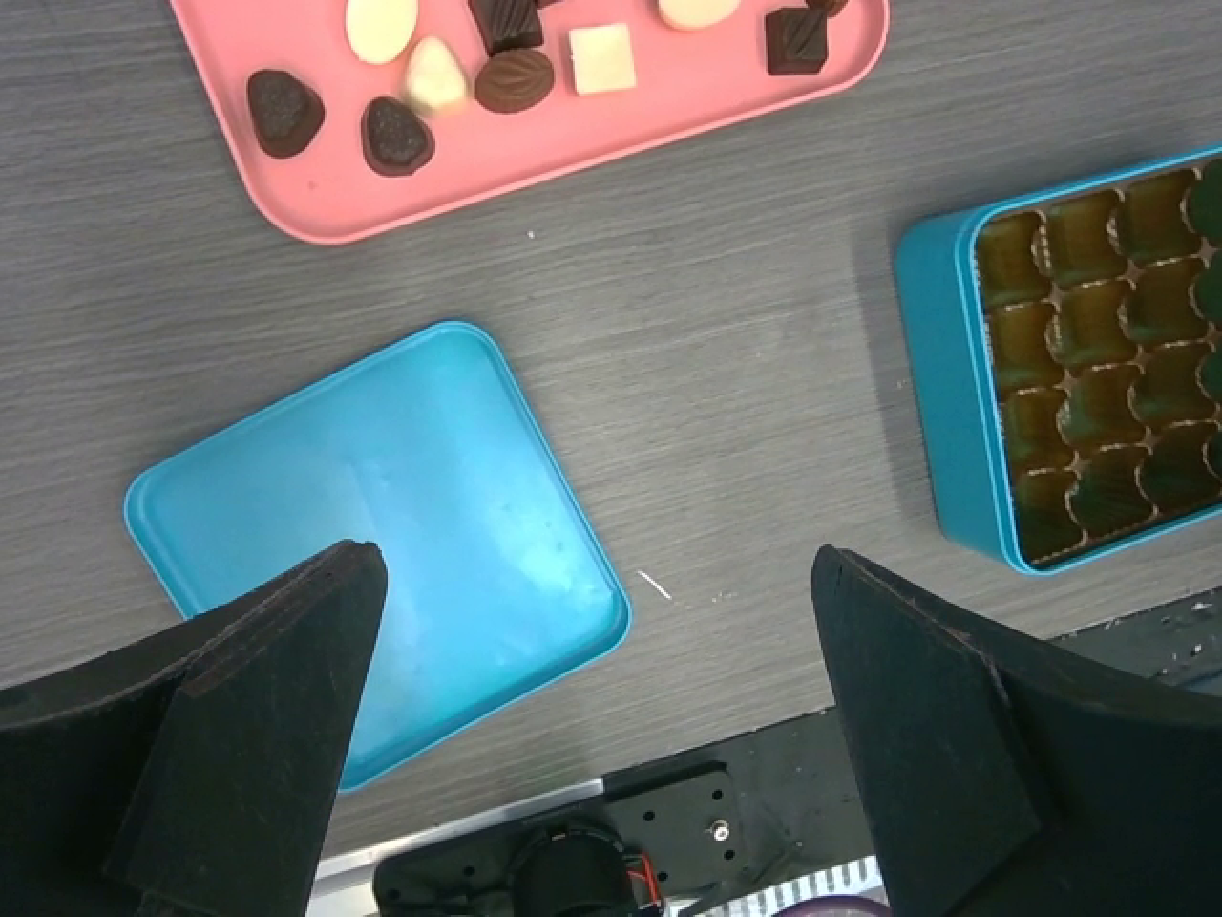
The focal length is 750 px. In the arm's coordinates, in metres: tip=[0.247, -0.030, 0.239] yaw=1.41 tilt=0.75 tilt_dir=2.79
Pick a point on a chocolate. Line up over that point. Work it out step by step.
Chocolate: pixel (287, 109)
Where the gripper would land: (521, 435)
Gap right in the image: about -0.097 m
Gap up in the image: about 0.140 m
Image right, in the arm's axes = (cos(yaw), sin(yaw)) = (cos(1.41), sin(1.41)) = (0.160, 0.987)
Image up, in the arm's axes = (-sin(yaw), cos(yaw)) = (-0.987, 0.160)
Move = gap right * image right + gap up * image up = -0.097 * (0.160, 0.987) + 0.140 * (-0.987, 0.160) = (-0.154, -0.073) m
New position = tip + move = (0.247, -0.030) + (-0.154, -0.073) = (0.093, -0.103) m
Distance to move = sqrt((-0.154)^2 + (-0.073)^2) = 0.170 m
Lined up before moving (within 0.02 m)? 0.170 >= 0.02, so no
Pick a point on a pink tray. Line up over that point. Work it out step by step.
Pink tray: pixel (701, 81)
Where the gripper would land: (521, 435)
Gap right in the image: about 0.087 m
Gap up in the image: about 0.167 m
Image right, in the arm's axes = (cos(yaw), sin(yaw)) = (cos(1.41), sin(1.41)) = (0.160, 0.987)
Image up, in the arm's axes = (-sin(yaw), cos(yaw)) = (-0.987, 0.160)
Move = gap right * image right + gap up * image up = 0.087 * (0.160, 0.987) + 0.167 * (-0.987, 0.160) = (-0.151, 0.113) m
New position = tip + move = (0.247, -0.030) + (-0.151, 0.113) = (0.096, 0.083) m
Distance to move = sqrt((-0.151)^2 + 0.113^2) = 0.189 m
Lined up before moving (within 0.02 m)? 0.189 >= 0.02, so no
